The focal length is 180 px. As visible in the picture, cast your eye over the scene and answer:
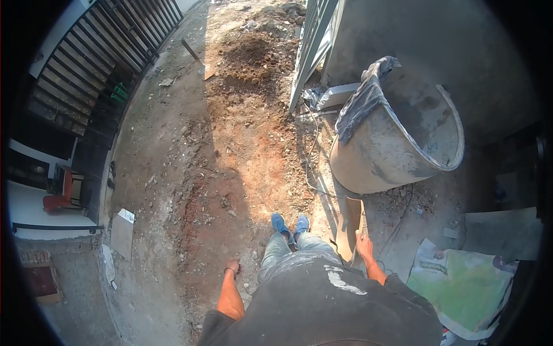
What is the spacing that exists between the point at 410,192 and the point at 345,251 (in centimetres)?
87.9

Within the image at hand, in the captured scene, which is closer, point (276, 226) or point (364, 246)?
point (364, 246)

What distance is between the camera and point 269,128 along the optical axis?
1.608 m

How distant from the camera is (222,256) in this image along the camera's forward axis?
1.411 m

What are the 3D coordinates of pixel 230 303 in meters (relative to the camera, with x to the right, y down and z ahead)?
(-0.133, 0.344, 0.383)

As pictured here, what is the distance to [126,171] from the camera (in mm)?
1408

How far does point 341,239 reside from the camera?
3.441ft

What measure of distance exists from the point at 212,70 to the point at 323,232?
200.7 cm

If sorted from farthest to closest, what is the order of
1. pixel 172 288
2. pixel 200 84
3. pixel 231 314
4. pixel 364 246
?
pixel 200 84
pixel 172 288
pixel 364 246
pixel 231 314

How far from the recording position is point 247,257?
55.69 inches

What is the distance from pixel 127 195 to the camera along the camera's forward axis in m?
1.373

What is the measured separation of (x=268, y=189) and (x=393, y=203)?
1.113m

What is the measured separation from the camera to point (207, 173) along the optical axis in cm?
155.9

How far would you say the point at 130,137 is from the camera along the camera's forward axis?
1.444 meters

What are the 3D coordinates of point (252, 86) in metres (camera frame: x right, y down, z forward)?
(-0.280, -0.975, 1.690)

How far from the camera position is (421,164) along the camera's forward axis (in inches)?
20.31

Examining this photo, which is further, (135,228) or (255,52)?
(255,52)

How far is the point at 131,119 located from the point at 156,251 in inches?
60.04

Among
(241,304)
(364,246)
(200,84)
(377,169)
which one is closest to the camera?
(241,304)

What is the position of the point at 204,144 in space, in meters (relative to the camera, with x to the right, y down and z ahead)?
(-0.719, -0.321, 1.575)

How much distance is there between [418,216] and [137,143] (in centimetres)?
295.4

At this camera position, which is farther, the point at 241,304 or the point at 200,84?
the point at 200,84

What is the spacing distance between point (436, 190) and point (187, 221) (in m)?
2.436
